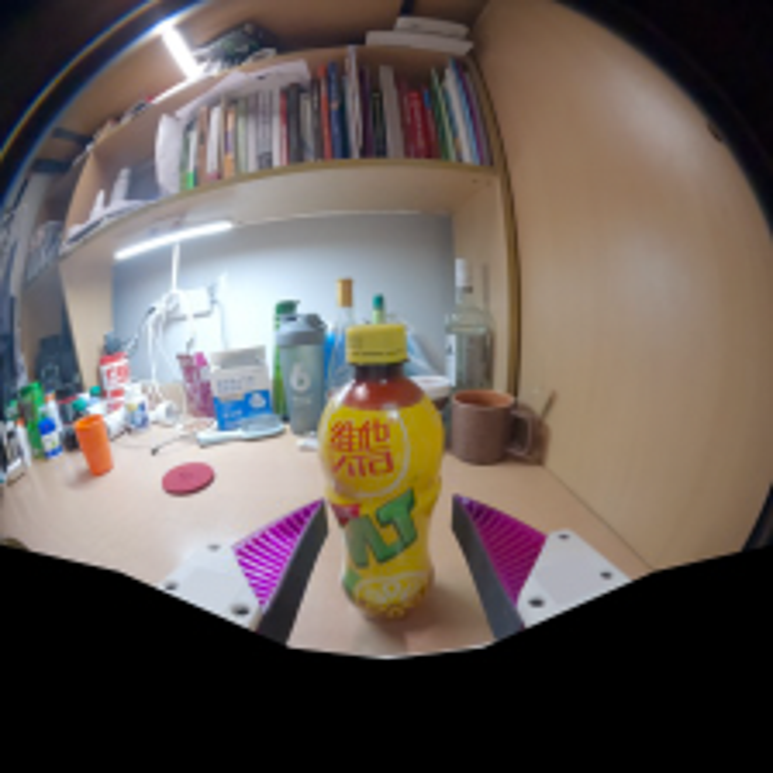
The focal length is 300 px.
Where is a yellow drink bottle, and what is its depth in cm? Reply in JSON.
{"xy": [381, 484], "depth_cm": 13.1}
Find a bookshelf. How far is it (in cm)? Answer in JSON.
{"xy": [312, 139], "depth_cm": 37.5}
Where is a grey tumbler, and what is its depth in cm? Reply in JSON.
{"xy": [301, 367], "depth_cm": 50.4}
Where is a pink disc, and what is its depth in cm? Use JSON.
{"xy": [188, 481], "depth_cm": 34.4}
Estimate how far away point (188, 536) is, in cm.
24.2
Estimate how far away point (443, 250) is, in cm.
76.3
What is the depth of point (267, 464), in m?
0.426
